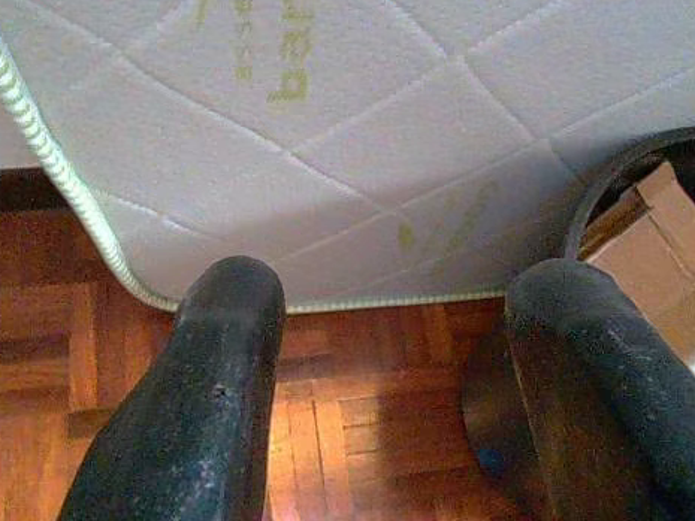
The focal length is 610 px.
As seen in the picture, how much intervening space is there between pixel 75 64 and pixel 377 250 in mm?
284

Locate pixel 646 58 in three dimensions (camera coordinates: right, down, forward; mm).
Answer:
(155, -105, 311)

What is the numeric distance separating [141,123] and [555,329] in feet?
0.873

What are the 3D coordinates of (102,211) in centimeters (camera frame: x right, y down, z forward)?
(-15.2, -3.1, 37.7)

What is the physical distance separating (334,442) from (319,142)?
1.164ft

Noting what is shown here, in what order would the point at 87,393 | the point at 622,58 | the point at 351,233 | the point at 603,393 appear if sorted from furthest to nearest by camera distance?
1. the point at 87,393
2. the point at 351,233
3. the point at 622,58
4. the point at 603,393

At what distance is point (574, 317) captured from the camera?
0.266ft

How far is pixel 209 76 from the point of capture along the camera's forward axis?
27.7 cm

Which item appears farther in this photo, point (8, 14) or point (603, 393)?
point (8, 14)

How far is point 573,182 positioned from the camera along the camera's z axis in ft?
1.400

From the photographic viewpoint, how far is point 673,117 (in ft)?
1.212

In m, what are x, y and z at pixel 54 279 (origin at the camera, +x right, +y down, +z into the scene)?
(-0.295, 0.020, 0.611)

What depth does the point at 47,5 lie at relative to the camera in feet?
0.754

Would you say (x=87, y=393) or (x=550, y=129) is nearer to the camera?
(x=550, y=129)

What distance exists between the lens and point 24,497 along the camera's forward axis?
1.762ft

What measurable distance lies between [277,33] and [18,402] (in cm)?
47.3

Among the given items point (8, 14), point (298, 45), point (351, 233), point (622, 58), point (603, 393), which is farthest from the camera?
point (351, 233)

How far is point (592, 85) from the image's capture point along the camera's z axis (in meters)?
0.326

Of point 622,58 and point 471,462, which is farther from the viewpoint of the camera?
point 471,462

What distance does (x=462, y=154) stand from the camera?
1.218 ft

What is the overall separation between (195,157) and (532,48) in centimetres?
18.5

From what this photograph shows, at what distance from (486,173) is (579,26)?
0.430 feet

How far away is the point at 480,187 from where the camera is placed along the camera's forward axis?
1.356 ft
